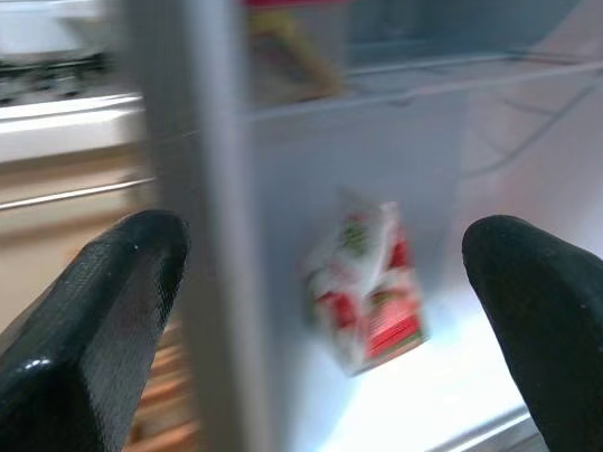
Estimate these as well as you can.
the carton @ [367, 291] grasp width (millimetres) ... 84
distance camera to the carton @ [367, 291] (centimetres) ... 32.0
